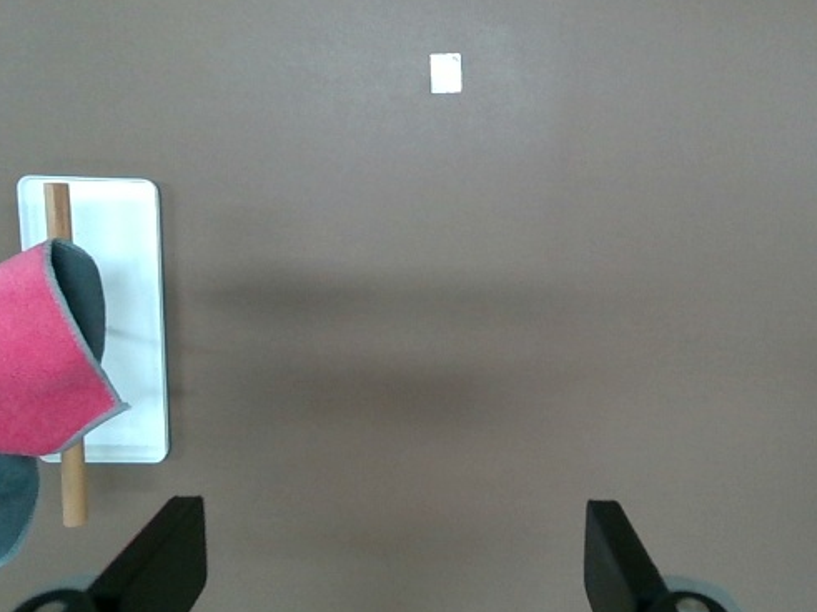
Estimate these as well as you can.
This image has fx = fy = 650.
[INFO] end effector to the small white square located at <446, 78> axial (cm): 36.7
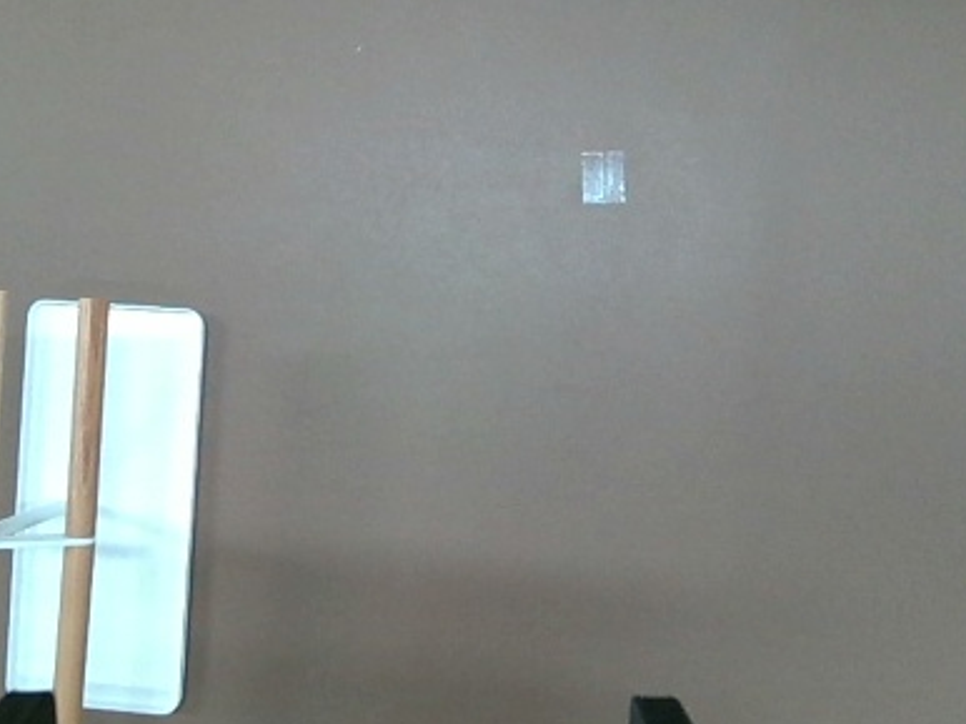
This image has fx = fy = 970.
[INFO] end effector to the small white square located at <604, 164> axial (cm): 40.8
